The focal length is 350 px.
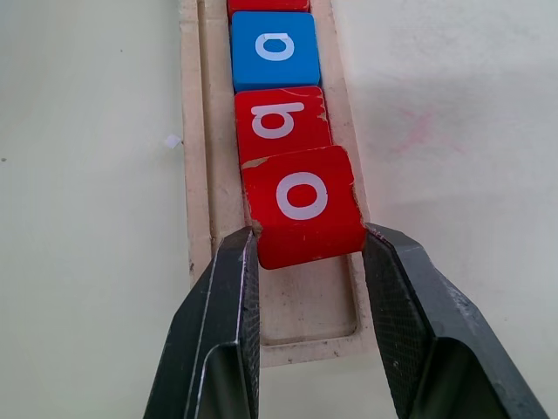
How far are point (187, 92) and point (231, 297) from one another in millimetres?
85

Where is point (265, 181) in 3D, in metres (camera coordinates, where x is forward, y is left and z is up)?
(0.095, 0.002, 0.008)

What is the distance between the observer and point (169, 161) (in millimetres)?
120

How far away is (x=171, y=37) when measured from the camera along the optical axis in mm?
132

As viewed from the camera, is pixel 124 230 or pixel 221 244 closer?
pixel 221 244

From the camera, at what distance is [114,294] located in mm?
109

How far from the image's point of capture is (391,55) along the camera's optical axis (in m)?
0.134

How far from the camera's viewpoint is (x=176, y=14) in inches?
5.28

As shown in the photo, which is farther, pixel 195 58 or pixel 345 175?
pixel 195 58

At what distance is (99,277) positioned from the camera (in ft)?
0.363

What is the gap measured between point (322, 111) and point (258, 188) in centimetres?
4.1

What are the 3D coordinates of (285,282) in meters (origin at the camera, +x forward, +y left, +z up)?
(0.110, -0.004, -0.023)

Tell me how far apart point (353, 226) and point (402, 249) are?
18 mm

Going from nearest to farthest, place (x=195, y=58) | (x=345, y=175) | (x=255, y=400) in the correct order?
(x=255, y=400)
(x=345, y=175)
(x=195, y=58)

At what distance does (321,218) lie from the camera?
0.091 metres

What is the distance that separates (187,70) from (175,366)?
0.104 m

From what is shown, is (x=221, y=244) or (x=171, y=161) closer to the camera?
(x=221, y=244)

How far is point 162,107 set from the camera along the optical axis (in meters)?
0.124

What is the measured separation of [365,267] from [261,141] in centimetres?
5.1

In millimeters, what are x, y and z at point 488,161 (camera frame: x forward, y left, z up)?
(125, -79, 18)

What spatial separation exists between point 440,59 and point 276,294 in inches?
4.36

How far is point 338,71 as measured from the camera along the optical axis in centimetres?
12.6

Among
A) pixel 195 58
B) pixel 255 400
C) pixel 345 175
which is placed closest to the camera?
pixel 255 400
